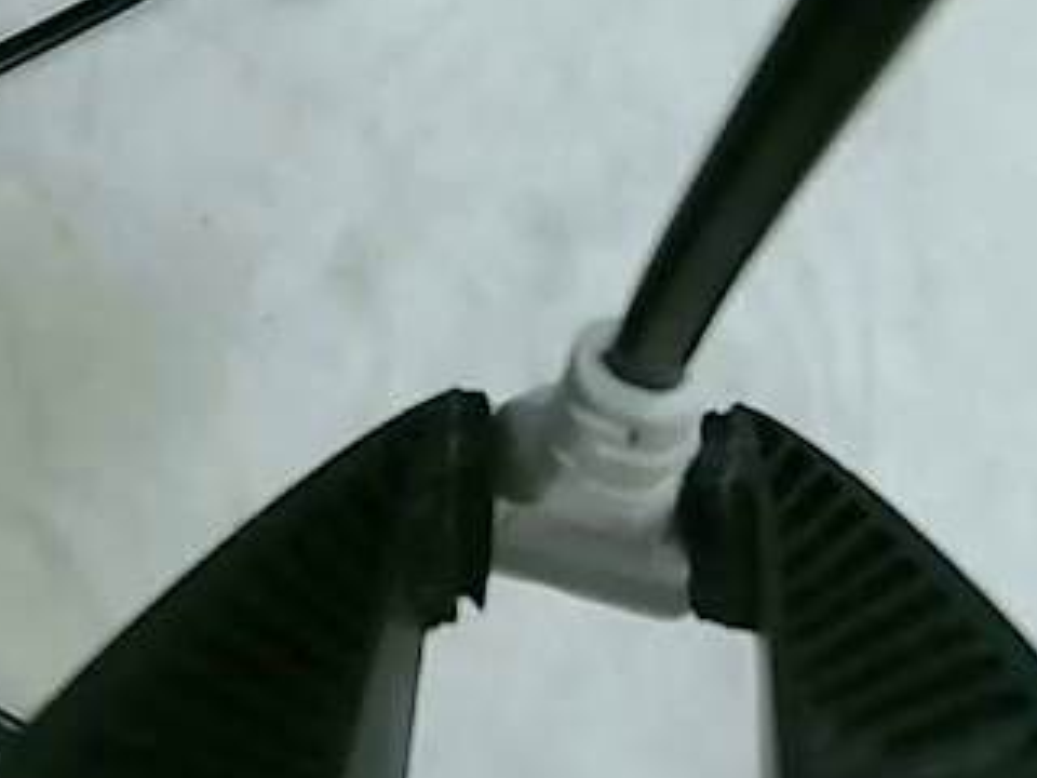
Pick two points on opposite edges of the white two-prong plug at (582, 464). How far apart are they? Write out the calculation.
Actual size ≈ 1.6 cm
Endpoints: (500, 459), (684, 471)
Size in pixels = √((684 − 500)² + (471 − 459)²) = 184 px
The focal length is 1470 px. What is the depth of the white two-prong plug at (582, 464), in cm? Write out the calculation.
Distance from the camera = focal length × actual size / size in pixels = 1470 × 1.6 / 184 = 12.8 cm
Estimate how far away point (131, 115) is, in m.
0.259
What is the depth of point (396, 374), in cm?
25.3
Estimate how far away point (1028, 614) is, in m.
0.254
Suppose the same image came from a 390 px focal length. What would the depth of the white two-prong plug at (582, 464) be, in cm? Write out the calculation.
Distance from the camera = focal length × actual size / size in pixels = 390 × 1.6 / 184 = 3.4 cm
